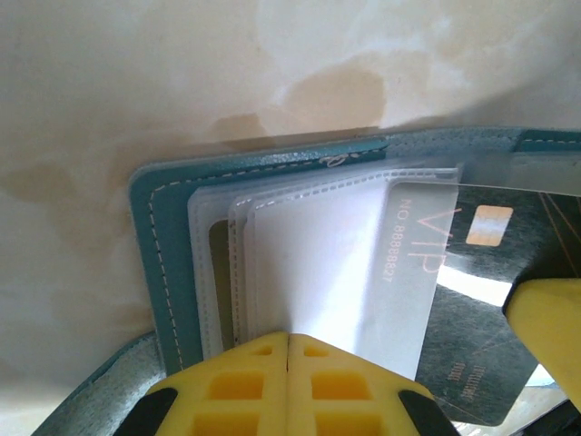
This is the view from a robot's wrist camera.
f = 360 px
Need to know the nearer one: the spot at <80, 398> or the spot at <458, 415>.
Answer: The spot at <80, 398>.
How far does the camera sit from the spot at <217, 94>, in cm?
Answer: 6.5 centimetres.
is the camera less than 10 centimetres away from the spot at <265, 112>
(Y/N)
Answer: Y.
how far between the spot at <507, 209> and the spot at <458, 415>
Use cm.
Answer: 7.9 centimetres.
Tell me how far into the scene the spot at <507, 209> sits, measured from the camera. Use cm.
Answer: 8.4 centimetres.
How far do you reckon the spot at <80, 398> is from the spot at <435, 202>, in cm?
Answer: 9.0 centimetres.
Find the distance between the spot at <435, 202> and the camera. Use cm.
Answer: 8.5 centimetres.
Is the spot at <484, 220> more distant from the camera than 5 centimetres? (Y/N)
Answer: Y.
